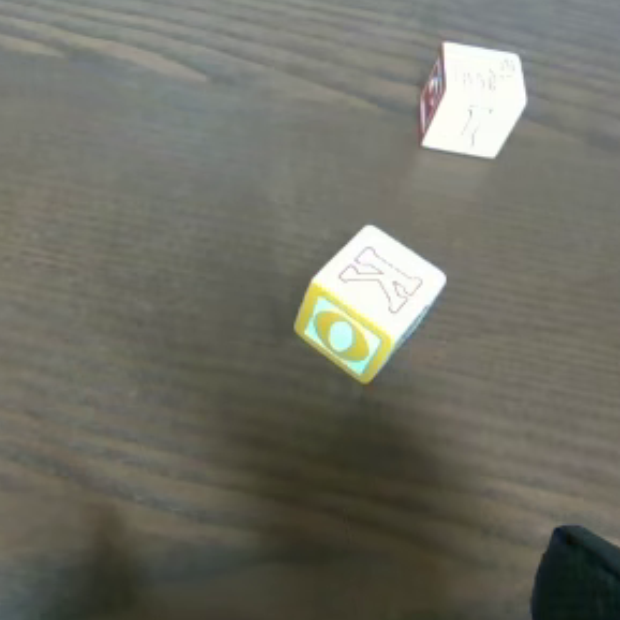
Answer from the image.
need width of the block @ (374, 290)
A) 3.1 cm
B) 0.6 cm
C) 1.8 cm
D) 1.1 cm
A)
camera to the block @ (374, 290) distance pls
A) 6.5 cm
B) 20.1 cm
C) 11.4 cm
B)
